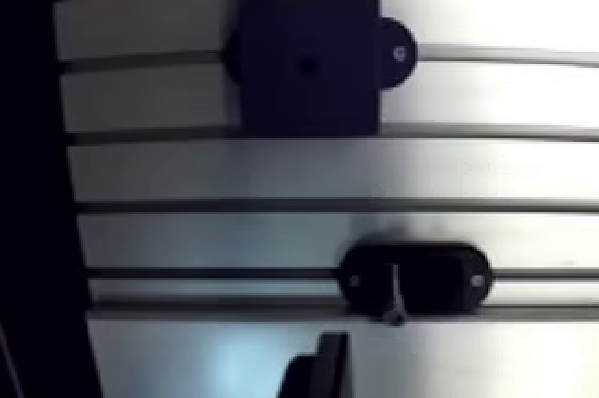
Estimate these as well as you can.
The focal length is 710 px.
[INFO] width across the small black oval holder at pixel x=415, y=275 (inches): 2.0
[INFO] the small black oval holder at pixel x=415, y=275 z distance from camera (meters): 0.473
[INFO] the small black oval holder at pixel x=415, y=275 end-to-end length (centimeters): 10.4
